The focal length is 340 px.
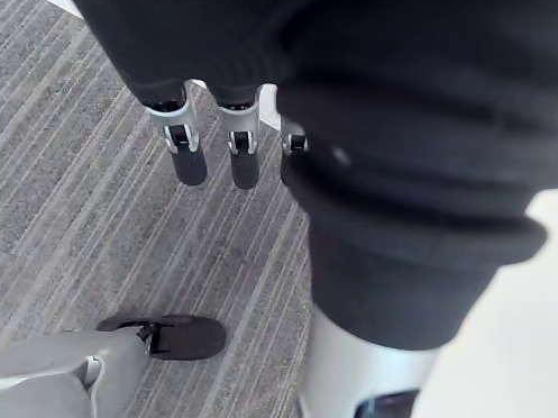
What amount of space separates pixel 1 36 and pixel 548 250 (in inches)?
33.49

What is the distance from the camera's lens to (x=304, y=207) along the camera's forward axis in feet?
0.243

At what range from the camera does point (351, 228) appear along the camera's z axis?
6.3 cm

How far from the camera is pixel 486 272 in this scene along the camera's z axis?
65mm

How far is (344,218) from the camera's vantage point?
0.064 meters

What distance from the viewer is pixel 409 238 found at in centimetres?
5.9

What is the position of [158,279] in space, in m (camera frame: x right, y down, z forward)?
(-0.190, 0.111, 0.557)

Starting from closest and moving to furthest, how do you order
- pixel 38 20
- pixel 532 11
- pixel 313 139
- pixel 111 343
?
pixel 532 11 < pixel 313 139 < pixel 111 343 < pixel 38 20

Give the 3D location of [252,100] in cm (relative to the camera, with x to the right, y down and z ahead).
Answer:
(-1.1, -4.6, 14.7)

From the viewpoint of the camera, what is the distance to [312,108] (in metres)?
0.065

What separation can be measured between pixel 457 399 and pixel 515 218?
1.442ft

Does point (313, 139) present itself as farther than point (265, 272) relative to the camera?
No

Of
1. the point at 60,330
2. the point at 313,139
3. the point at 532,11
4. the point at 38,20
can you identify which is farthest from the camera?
the point at 38,20

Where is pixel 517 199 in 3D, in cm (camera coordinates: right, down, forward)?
(4.5, -0.2, 6.1)

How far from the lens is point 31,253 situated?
528 millimetres

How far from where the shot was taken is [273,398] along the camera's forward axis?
0.555 meters

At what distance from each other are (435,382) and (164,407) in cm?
39.4

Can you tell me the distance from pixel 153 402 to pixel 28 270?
0.266m

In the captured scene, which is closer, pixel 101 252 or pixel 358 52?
pixel 358 52

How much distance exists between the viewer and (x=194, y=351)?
528 mm

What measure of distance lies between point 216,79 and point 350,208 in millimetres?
49

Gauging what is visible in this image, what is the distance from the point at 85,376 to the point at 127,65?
300mm
